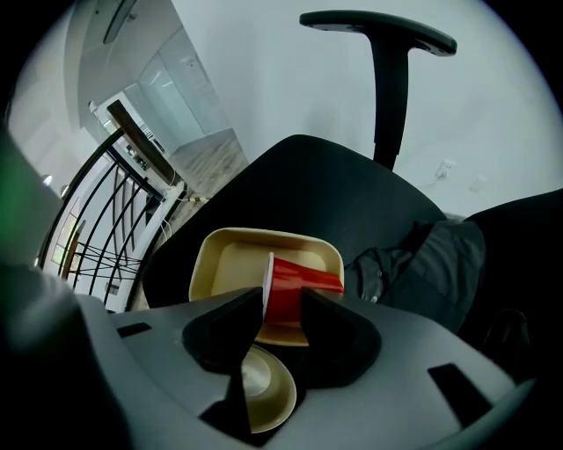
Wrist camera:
the point at (180, 199) or the point at (222, 139) farther away = The point at (222, 139).
front-most of the point at (160, 168), the point at (377, 119) = The point at (377, 119).
the point at (376, 121) distance from the point at (160, 168) = 181.9 centimeters.
the point at (196, 192) camera depth = 135.2 centimeters.
